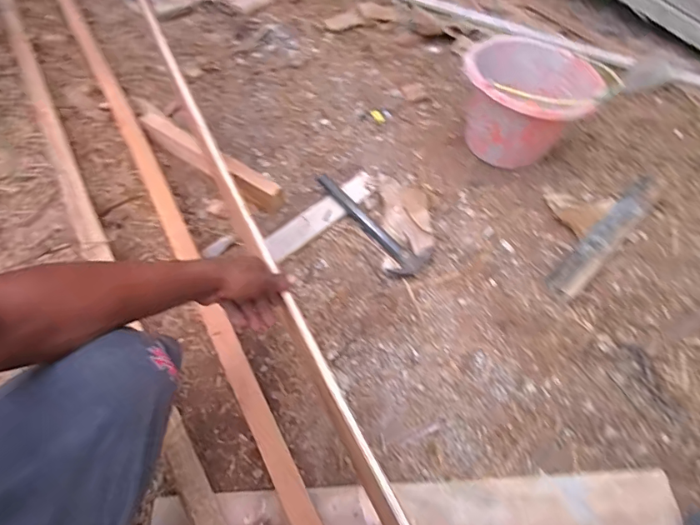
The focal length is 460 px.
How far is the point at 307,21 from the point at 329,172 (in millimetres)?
725

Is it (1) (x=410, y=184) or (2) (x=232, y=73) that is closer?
(1) (x=410, y=184)

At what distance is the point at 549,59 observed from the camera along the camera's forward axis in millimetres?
1098

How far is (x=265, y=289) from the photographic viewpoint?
605mm

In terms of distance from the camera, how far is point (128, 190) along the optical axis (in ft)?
3.439

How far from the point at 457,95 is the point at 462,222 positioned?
0.487 metres

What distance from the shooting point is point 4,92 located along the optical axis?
4.212ft

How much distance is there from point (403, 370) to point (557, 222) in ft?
1.675

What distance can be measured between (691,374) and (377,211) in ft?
2.146

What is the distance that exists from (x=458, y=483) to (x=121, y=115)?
1.152 metres

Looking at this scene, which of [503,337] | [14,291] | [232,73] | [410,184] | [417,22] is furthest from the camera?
[417,22]

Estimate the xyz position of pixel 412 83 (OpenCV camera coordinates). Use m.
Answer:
(0.180, -0.511, 1.329)

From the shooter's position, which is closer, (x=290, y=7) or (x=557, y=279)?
(x=557, y=279)

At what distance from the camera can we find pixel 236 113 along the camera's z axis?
4.028 ft

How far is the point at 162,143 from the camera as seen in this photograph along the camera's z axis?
110.6 cm

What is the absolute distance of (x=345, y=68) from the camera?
1358mm

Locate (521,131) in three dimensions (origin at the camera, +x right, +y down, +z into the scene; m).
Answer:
(0.369, -0.283, 1.001)

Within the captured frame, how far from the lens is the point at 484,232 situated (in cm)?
99.4

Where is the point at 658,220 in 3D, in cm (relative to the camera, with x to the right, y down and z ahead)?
(69.3, -9.4, 104.3)

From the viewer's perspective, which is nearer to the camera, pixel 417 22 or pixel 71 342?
pixel 71 342

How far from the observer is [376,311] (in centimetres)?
87.1

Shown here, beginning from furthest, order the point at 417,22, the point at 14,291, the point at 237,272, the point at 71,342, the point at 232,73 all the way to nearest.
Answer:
the point at 417,22, the point at 232,73, the point at 237,272, the point at 71,342, the point at 14,291

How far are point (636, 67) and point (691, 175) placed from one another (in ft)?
1.320
